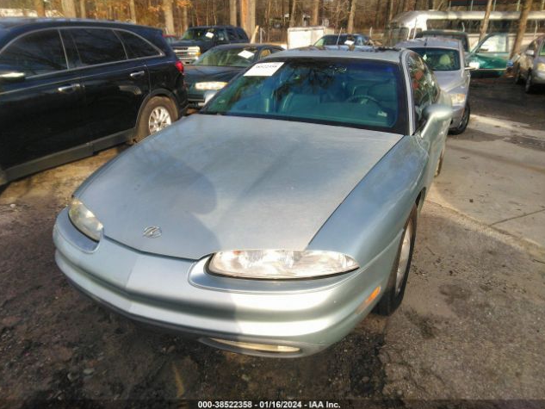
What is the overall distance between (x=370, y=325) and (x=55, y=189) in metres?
3.65

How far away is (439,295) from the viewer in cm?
262

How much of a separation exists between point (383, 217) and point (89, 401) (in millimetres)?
1610

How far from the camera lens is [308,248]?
63.3 inches

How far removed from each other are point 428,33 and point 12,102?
14.4 m

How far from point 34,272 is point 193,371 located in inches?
60.6

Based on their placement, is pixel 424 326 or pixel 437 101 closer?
pixel 424 326

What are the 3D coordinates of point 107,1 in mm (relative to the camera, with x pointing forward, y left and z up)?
(20136, 8521, 10474)

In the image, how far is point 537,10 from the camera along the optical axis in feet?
65.9

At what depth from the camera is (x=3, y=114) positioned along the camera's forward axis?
359 centimetres

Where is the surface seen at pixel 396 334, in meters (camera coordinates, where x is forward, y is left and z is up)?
(2.25, -0.71, -0.75)

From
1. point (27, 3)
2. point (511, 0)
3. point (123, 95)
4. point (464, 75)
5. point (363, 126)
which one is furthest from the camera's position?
point (511, 0)

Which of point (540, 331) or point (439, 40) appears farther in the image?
point (439, 40)

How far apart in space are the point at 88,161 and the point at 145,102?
42.9 inches

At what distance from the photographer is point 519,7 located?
67.4ft

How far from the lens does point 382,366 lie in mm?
2029

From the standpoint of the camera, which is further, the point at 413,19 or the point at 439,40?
the point at 413,19

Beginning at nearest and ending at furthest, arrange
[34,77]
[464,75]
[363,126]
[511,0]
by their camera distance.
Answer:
1. [363,126]
2. [34,77]
3. [464,75]
4. [511,0]

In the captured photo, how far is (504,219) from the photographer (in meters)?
3.81

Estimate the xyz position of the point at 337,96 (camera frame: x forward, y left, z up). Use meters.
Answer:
(2.94, -0.49, 0.81)

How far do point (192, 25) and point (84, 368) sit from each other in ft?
158

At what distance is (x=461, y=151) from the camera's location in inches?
236

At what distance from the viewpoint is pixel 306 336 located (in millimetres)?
1571
